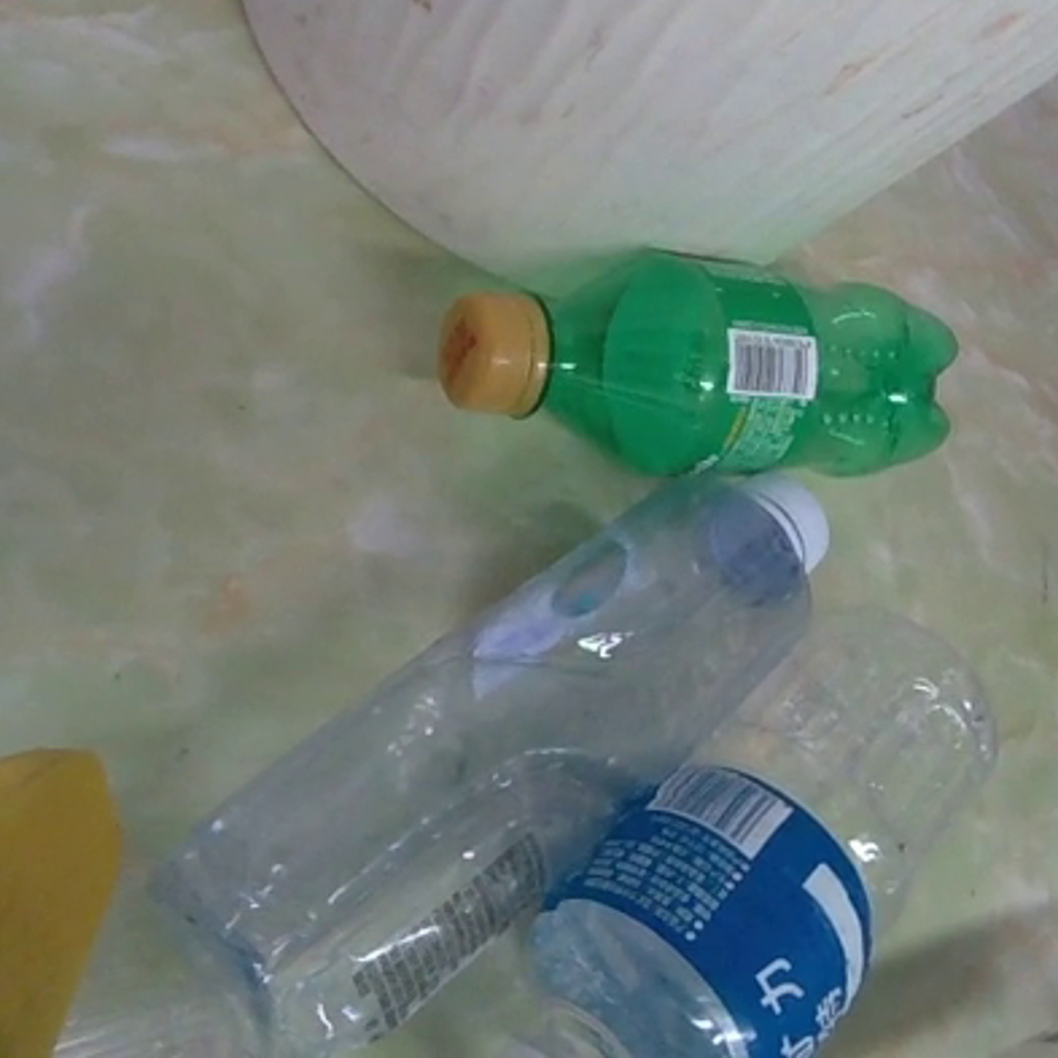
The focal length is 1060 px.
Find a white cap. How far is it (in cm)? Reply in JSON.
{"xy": [776, 494], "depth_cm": 28.8}
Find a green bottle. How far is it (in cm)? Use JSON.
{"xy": [693, 364], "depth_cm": 27.0}
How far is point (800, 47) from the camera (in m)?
0.222
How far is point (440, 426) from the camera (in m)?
0.288
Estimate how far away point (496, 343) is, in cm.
25.4
